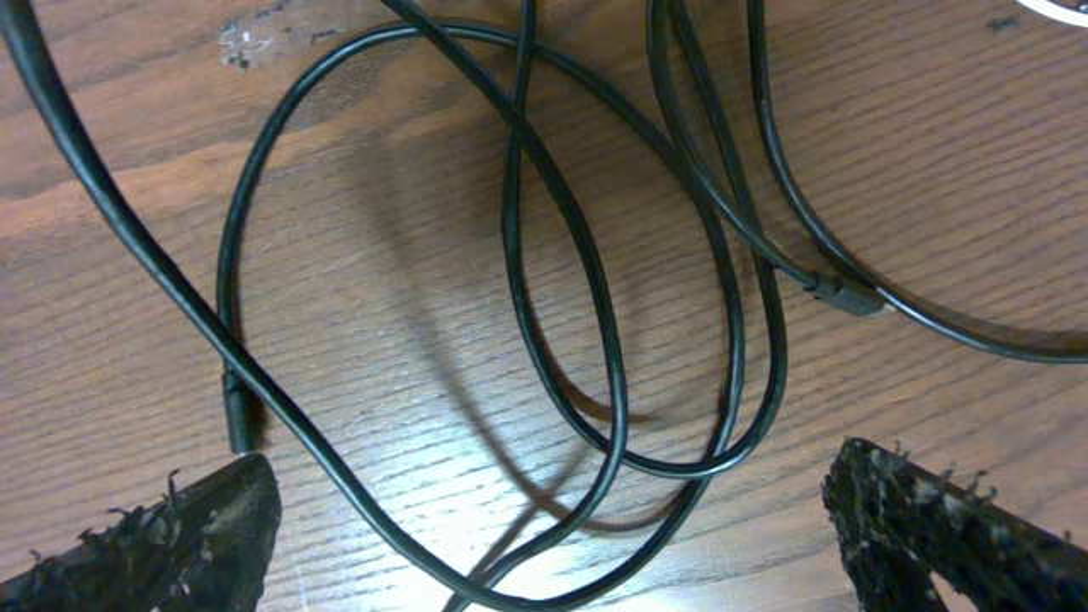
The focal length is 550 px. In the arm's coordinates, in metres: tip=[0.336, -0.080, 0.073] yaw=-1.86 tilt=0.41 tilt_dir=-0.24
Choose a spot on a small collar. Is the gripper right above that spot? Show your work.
Small collar: at (842, 293)
Spot straight below the gripper: (546, 407)
Error right in the picture ≈ 0.087 m
Error up in the picture ≈ 0.036 m
Picture right, in the arm's axes = (cos(yaw), sin(yaw)) = (cos(-1.86), sin(-1.86)) = (-0.285, -0.958)
Picture up, in the arm's axes = (-sin(yaw), cos(yaw)) = (0.958, -0.285)
Move = error right × picture right + error up × picture up = 0.087 × (-0.285, -0.958) + 0.036 × (0.958, -0.285) = (0.010, -0.094) m
New position = tip + move = (0.336, -0.080) + (0.010, -0.094) = (0.346, -0.174) m
Length of the move = √(0.010² + (-0.094)²) = 0.095 m
Lined up (within 0.02 m)? 0.095 ≥ 0.02, so no
